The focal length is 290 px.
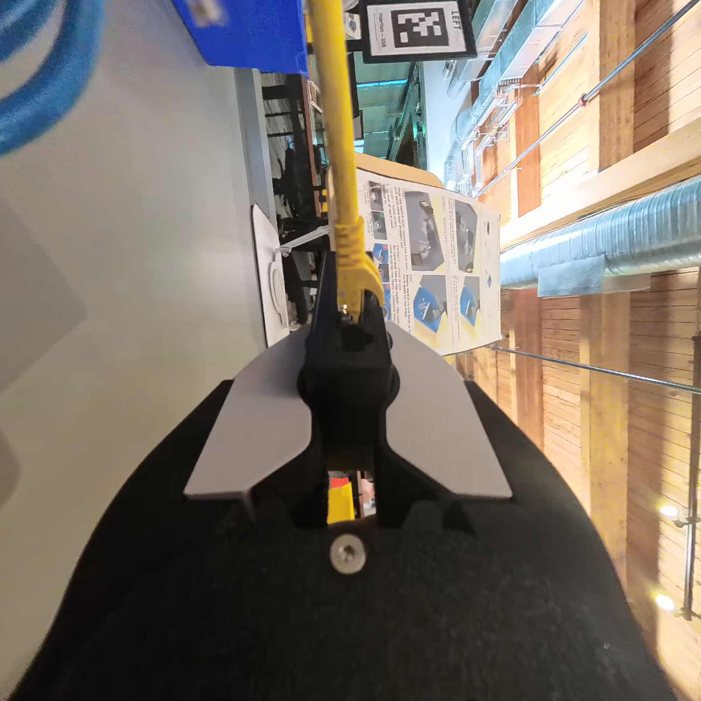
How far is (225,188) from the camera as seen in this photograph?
1.054 ft

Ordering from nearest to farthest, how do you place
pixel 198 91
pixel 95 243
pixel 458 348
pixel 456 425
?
pixel 456 425, pixel 95 243, pixel 198 91, pixel 458 348

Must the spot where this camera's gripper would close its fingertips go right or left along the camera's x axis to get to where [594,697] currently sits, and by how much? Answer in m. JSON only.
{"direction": "right", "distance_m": 0.031}

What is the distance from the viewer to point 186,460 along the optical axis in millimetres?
68

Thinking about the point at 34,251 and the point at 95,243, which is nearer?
the point at 34,251

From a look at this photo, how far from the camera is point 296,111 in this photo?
2173 millimetres

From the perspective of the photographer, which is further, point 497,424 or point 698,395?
point 698,395

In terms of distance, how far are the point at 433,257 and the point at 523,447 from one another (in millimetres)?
468

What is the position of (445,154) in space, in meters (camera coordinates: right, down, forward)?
(1.586, -3.260, 4.904)

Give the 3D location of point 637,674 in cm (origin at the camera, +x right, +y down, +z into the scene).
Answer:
(4.0, 4.5, 4.1)

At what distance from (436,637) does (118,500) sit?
6.3 cm

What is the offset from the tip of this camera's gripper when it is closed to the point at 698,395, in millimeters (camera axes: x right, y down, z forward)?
(2698, 359, 2137)

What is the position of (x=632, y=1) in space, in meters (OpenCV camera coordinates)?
(2.357, -2.923, 2.461)

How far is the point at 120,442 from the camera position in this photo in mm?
147

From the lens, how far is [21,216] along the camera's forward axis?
0.11m

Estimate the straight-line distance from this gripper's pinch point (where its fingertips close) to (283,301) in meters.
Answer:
0.43

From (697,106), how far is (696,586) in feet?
12.32

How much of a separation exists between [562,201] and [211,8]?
340.9cm

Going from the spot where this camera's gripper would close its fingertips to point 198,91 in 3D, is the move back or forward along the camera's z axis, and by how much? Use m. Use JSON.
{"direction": "forward", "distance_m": 0.133}

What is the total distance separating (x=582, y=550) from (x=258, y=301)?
408 mm

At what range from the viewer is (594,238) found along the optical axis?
2088 mm

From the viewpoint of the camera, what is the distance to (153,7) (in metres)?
0.21

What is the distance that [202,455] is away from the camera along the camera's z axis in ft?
0.23

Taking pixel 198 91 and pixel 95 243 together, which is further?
pixel 198 91

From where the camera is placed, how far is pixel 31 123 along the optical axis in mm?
74

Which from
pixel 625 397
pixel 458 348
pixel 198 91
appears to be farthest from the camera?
pixel 625 397

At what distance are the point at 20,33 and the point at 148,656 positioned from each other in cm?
11.1
